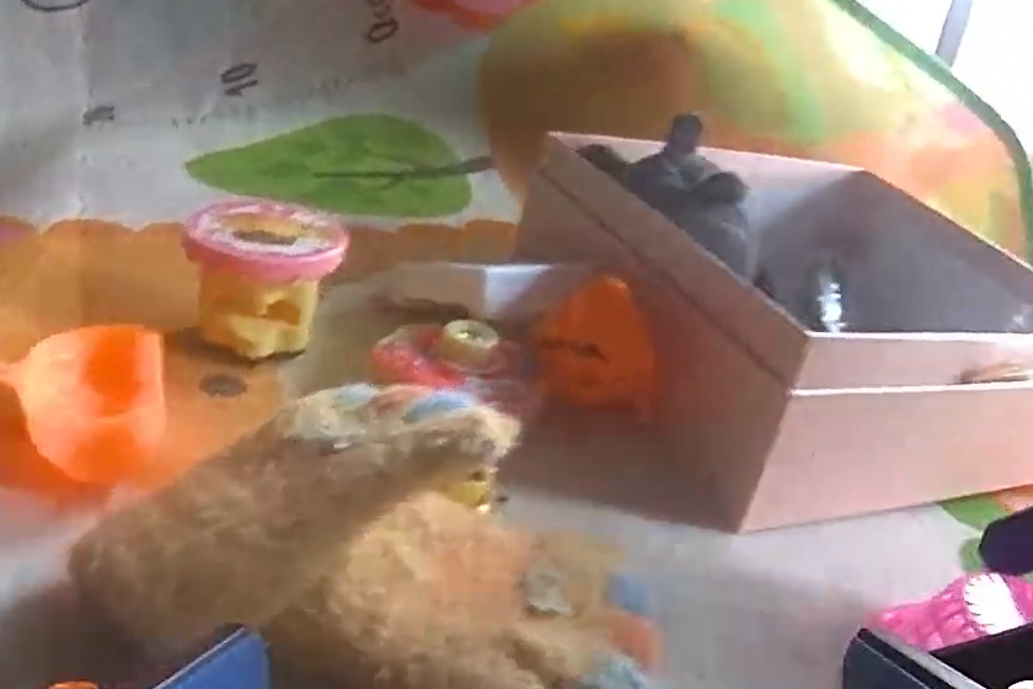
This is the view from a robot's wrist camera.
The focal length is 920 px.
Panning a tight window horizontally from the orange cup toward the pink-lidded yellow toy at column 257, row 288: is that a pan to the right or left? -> right
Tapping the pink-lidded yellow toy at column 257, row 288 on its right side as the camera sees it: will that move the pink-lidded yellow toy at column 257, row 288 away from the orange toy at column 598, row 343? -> yes
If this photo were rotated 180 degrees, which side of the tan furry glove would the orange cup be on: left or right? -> right
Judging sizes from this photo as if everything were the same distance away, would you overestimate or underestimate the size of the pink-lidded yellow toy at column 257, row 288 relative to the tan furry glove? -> underestimate
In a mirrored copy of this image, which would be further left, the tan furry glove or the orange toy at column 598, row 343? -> the orange toy
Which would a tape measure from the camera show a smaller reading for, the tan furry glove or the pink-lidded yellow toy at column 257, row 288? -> the tan furry glove
